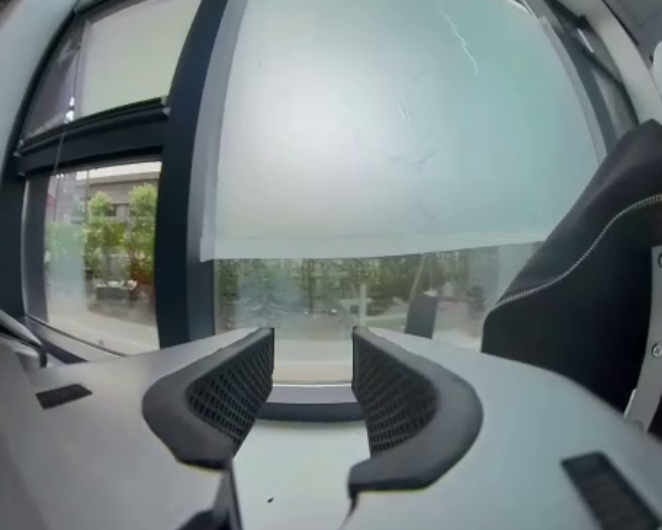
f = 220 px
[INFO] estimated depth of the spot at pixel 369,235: 52.0 cm
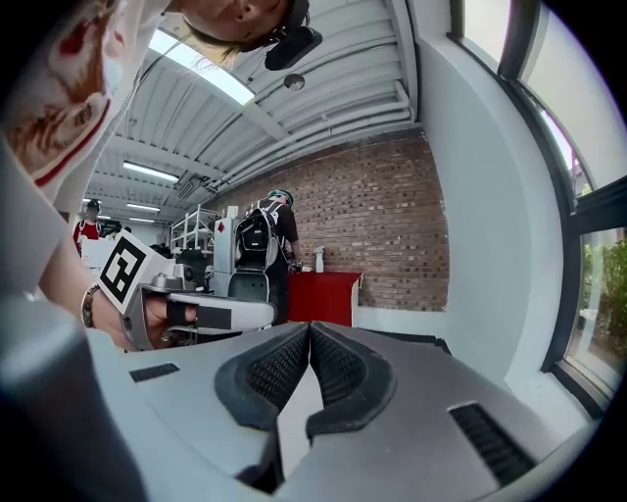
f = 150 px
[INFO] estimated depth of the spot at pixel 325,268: 186.4 cm
